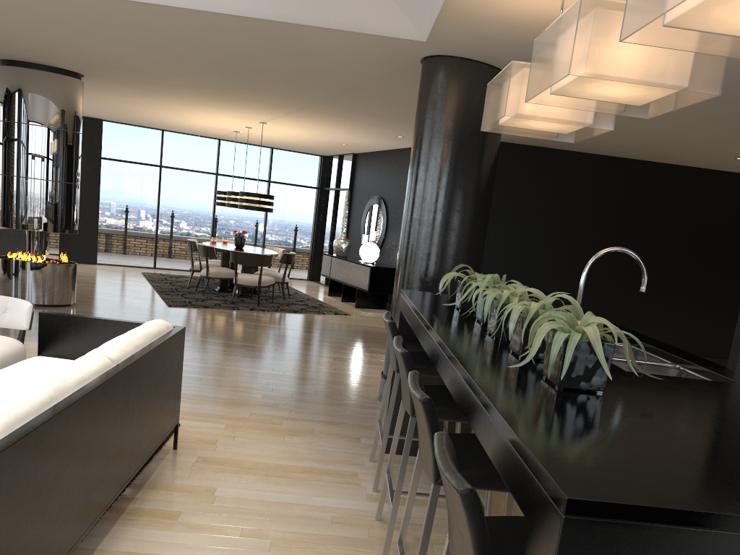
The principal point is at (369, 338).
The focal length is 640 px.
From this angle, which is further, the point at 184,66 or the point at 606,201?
the point at 606,201

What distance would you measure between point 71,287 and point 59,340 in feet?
15.2

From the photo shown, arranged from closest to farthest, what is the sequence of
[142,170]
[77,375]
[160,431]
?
[77,375], [160,431], [142,170]

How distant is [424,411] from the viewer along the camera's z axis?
1.97 meters

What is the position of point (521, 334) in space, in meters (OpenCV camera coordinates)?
(0.52, -0.01, 2.19)

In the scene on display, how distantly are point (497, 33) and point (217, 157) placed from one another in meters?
9.89

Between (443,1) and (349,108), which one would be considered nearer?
(443,1)

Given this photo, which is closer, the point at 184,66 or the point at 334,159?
the point at 184,66

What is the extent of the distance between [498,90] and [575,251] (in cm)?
608

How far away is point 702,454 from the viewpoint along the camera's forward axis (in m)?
1.36

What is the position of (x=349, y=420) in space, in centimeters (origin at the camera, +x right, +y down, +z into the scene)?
(-15, 61, 475)

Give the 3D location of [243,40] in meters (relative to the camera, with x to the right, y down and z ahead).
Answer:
(-1.00, -2.34, 5.02)

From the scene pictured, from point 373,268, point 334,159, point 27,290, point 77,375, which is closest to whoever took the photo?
point 77,375

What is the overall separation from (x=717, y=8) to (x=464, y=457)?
56.9 inches

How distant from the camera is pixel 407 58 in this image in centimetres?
495

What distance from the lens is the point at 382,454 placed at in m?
3.52

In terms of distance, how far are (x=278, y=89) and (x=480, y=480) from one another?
5.91m

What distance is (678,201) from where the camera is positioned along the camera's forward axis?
8.85 metres

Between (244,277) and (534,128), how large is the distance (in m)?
6.72

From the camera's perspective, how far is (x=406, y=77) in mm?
5593

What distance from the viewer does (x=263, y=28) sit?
461 centimetres

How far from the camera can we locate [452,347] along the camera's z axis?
2.24 metres

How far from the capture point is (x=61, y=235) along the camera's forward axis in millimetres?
12074
